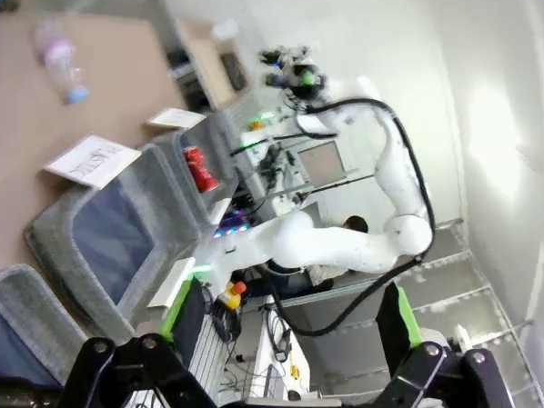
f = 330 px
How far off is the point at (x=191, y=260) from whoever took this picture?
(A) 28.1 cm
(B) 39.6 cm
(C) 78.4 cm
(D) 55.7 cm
D
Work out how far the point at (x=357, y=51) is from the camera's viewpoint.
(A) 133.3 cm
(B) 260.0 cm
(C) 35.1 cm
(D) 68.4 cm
B
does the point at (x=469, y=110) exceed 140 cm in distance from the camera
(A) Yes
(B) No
A
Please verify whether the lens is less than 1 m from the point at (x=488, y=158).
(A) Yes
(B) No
B
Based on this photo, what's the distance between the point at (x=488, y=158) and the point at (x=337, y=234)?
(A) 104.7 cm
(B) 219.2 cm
B
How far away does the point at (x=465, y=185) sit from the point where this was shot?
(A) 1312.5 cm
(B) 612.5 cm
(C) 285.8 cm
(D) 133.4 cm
C
